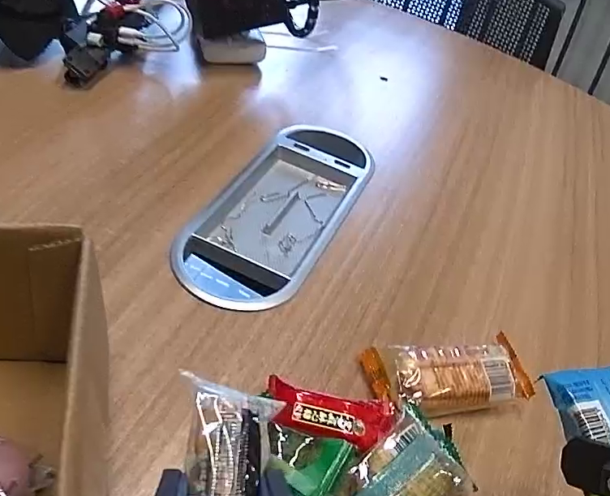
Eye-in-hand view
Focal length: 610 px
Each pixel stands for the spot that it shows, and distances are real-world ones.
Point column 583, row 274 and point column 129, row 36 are 48.6 centimetres apart.
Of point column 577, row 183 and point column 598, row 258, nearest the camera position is point column 598, row 258.
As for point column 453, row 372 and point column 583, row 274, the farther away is point column 583, row 274.
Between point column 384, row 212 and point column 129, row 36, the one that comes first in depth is point column 384, row 212.
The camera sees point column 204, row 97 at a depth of 57.3 centimetres.
